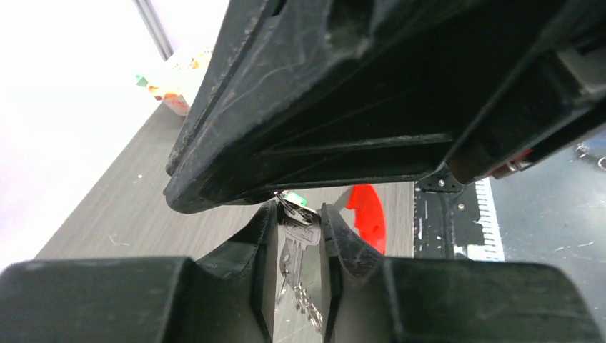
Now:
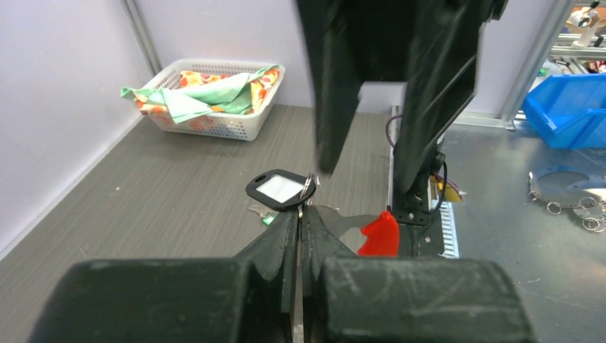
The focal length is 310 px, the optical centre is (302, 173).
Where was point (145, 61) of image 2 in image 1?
[157, 49]
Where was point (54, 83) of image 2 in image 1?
[69, 76]
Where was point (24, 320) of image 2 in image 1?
hidden
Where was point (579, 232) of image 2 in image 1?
out of view
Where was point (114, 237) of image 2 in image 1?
[140, 223]
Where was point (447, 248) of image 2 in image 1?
[483, 214]
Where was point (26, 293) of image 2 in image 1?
hidden
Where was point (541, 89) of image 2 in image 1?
hidden
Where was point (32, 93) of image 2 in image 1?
[49, 87]
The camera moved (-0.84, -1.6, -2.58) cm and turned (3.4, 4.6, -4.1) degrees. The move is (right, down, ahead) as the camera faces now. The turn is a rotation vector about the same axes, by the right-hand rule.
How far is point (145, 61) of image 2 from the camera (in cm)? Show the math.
Same point in image 1: (157, 49)
Lens distortion: small
With the camera's turn undone = (157, 49) rotated by (-3.4, -4.6, 4.1) degrees = (138, 54)
Disparity in x = 138 - 145 = -7 px, too small to triangulate
Depth ≈ 92.0 cm
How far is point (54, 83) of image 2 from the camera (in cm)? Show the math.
Same point in image 1: (69, 76)
Lens distortion: small
With the camera's turn undone = (69, 76) rotated by (-3.4, -4.6, 4.1) degrees = (40, 72)
Disparity in x = 40 - 54 = -14 px
Pixels from centre = 40 - 302 = -262 px
Depth = (focal length · move right - pixels from centre · move ahead) / disparity = (310 · (-0.84) - (-262) · (-2.58)) / (-14) = (-260.4 - 675.96) / (-14) = -936.36 / (-14) = 66.9 cm
